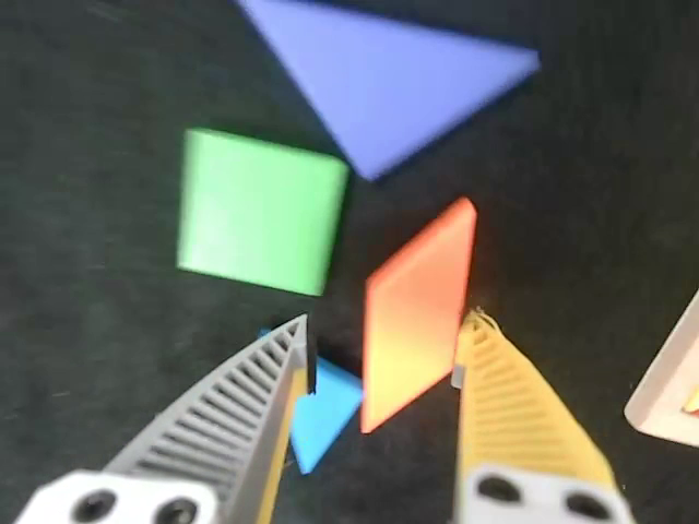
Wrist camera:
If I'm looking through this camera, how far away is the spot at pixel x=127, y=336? Looking through the camera, the spot at pixel x=127, y=336 is about 14.4 centimeters away.
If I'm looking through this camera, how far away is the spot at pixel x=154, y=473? Looking through the camera, the spot at pixel x=154, y=473 is about 7.8 centimeters away.
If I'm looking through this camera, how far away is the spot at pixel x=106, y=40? Looking through the camera, the spot at pixel x=106, y=40 is about 11.7 centimeters away.
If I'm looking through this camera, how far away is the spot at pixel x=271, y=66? Looking through the camera, the spot at pixel x=271, y=66 is about 12.0 centimeters away.
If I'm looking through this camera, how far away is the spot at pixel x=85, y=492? Looking through the camera, the spot at pixel x=85, y=492 is about 7.0 centimeters away.
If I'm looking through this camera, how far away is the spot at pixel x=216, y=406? Looking through the camera, the spot at pixel x=216, y=406 is about 9.5 centimeters away.
